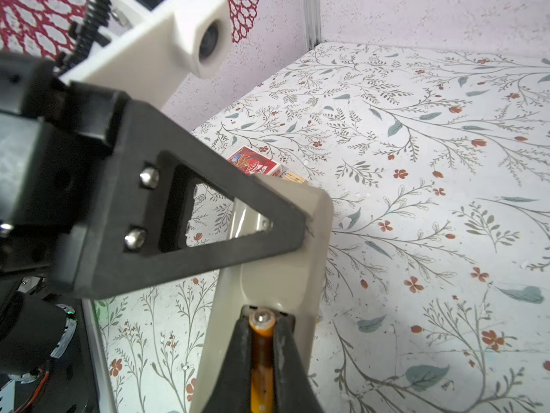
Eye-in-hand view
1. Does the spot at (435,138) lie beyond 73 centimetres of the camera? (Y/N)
N.
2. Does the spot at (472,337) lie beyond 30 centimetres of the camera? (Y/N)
N.
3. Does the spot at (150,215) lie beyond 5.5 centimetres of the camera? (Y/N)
Y.
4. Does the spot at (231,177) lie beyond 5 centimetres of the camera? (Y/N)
Y.
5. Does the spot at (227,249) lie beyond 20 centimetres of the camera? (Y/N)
N.
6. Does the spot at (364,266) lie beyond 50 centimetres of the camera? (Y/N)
N.
